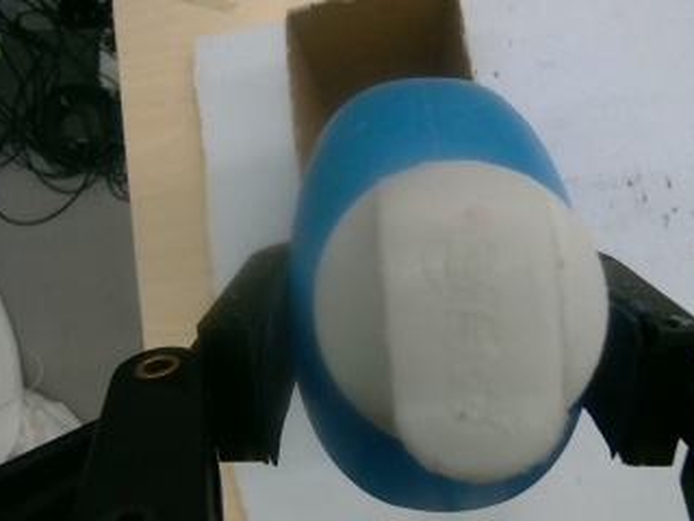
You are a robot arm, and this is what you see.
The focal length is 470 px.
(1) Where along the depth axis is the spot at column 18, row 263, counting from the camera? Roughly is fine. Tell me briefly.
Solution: 51 inches, roughly.
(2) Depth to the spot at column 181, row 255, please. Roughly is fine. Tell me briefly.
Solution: Close to 18 inches.
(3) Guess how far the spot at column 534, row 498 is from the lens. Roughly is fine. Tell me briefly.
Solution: About 15 inches.
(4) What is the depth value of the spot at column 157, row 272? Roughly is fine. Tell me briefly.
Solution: Approximately 18 inches.
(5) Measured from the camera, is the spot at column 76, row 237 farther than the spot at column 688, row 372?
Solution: yes
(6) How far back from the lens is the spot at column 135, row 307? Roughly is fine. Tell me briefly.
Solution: That's 48 inches.
